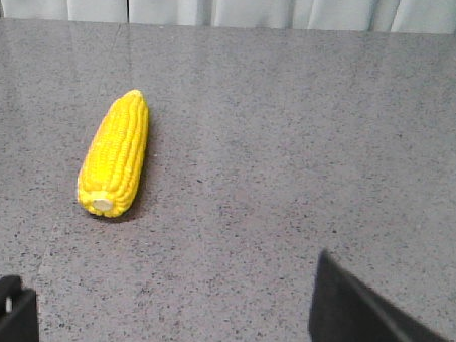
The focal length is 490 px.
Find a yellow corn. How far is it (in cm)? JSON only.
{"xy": [110, 172], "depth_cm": 40.4}
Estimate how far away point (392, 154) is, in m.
0.502
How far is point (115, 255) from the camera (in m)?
0.395
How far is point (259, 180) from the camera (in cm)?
46.9
